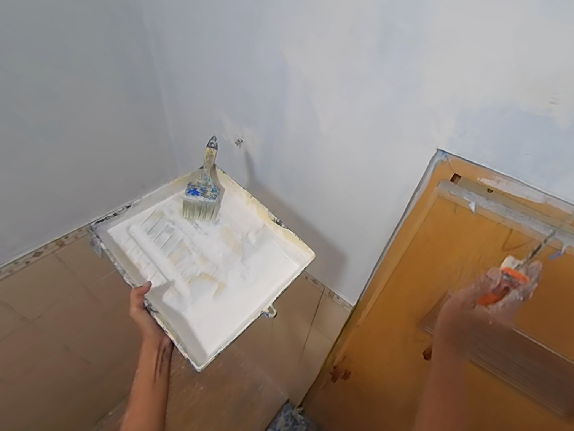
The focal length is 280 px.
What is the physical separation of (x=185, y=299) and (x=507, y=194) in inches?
24.07

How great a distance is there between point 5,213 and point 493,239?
114.4 centimetres

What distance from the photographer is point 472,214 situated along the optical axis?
20.68 inches

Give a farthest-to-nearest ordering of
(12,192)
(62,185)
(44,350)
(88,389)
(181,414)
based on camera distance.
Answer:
(181,414), (88,389), (44,350), (62,185), (12,192)

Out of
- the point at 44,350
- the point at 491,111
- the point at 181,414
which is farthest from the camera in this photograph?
the point at 181,414

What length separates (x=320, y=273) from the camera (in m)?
0.955

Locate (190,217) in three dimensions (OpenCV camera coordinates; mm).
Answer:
(-210, 5, 618)

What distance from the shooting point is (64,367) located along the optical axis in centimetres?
126.2

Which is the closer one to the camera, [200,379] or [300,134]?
[300,134]

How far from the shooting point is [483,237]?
1.741ft

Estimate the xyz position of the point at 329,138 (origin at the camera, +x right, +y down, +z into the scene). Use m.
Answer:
(0.105, -0.192, 0.709)

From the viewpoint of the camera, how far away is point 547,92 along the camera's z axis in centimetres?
39.3

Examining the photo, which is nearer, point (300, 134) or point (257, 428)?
point (300, 134)

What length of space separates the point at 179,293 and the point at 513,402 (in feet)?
3.096

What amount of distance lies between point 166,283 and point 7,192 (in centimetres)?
51.2

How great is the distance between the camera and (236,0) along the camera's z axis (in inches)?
21.32

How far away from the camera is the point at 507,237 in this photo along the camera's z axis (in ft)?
1.643

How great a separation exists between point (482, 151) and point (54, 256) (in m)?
1.308

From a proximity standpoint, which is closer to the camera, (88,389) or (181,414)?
(88,389)

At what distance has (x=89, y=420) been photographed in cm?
136.4

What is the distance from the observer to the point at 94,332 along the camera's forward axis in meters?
1.329

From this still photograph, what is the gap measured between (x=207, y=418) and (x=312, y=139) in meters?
2.035

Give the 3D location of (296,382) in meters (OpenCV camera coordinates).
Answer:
(0.067, 1.208, 2.042)
